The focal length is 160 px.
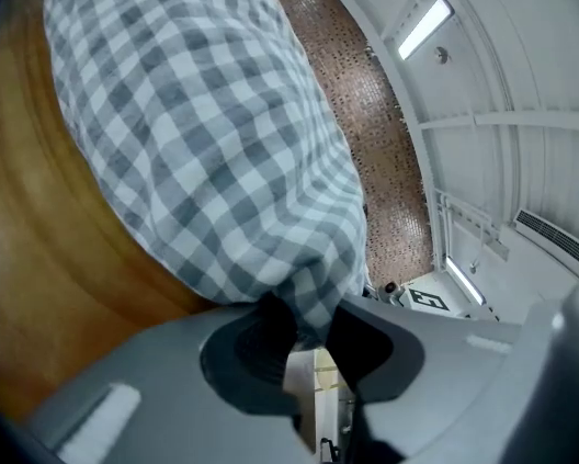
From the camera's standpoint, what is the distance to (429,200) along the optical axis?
9.101ft

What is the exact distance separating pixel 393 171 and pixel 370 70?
6.161 feet

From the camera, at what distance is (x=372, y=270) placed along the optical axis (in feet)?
12.72

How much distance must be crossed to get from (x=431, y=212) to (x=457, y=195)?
2.337 feet

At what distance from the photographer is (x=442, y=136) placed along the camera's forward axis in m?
1.91

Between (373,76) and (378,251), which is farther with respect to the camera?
(378,251)

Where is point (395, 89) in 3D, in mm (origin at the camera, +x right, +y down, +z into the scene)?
(1760, -2435, 1905)

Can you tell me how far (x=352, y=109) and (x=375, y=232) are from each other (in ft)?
8.19

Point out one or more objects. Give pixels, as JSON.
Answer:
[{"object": "checked fabric", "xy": [309, 300]}]

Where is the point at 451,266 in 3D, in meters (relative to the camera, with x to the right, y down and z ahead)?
(4.125, 0.995, 3.150)

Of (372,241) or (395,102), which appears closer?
(395,102)

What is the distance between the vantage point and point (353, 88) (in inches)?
80.34

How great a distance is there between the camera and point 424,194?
2.76m

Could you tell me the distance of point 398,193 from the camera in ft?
9.33

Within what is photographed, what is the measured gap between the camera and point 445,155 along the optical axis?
207.4 cm

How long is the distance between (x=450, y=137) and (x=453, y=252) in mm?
2904

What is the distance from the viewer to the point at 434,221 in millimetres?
2966
